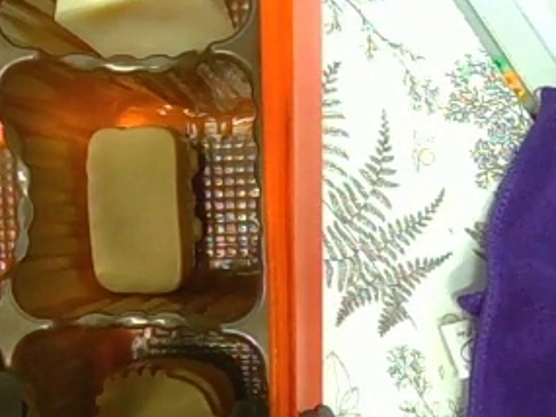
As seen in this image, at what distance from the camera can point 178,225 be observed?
0.153 meters

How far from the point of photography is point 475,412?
33.5 cm

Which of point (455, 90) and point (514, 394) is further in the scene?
point (455, 90)

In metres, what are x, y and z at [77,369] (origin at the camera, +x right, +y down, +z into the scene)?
(-0.038, 0.030, 0.157)

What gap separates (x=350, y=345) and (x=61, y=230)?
198 mm

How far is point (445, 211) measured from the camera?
368 mm

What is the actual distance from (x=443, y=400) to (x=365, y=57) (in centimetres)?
15.3

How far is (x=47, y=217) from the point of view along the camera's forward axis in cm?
16.2

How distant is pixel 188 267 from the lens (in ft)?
0.510

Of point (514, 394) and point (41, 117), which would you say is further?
point (514, 394)

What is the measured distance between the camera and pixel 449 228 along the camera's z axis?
1.202 ft

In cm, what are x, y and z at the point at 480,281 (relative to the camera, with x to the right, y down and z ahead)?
(8.8, 3.2, 36.3)

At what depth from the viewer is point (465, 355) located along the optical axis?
1.132 feet

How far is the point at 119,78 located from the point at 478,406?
9.15 inches

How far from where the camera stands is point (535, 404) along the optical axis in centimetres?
33.1

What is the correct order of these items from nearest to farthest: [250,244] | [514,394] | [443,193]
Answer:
[250,244] < [514,394] < [443,193]

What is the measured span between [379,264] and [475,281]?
4.4 centimetres

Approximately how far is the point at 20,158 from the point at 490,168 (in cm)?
26.1

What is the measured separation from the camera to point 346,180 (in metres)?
0.361

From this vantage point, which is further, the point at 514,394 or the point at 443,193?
the point at 443,193

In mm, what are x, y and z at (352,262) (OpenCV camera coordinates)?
(31, 23, 352)

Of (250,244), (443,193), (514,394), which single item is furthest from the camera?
(443,193)

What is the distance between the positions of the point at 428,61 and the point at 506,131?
0.047 m
